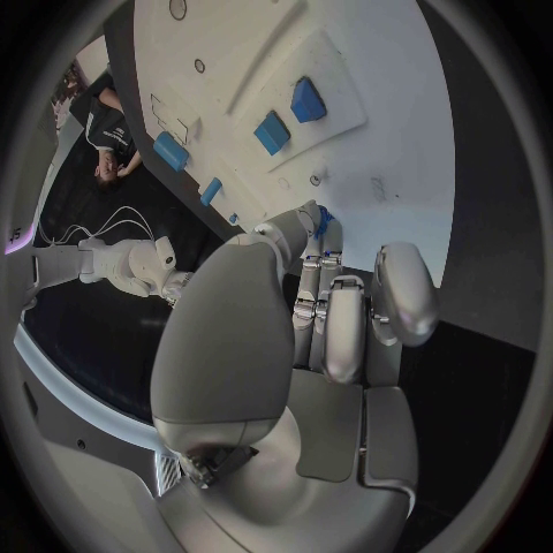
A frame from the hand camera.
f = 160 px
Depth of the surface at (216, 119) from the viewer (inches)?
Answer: 5.1 inches
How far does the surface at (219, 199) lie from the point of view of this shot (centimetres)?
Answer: 27.8 centimetres
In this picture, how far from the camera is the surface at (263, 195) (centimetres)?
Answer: 21.3 centimetres
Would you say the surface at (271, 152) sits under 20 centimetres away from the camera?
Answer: Yes
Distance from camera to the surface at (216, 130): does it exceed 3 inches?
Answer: Yes
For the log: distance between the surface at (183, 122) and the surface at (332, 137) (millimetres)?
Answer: 163 millimetres
